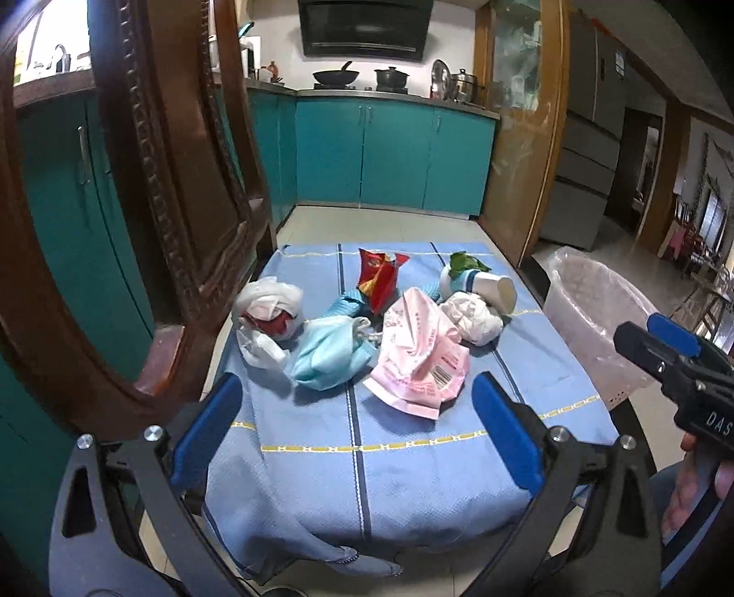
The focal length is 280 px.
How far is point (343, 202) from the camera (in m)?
1.85
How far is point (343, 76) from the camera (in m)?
1.49
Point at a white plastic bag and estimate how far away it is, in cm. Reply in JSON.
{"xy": [590, 299], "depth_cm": 37.0}
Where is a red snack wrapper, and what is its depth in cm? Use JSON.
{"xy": [378, 276], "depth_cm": 32.5}
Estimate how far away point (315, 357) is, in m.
0.25
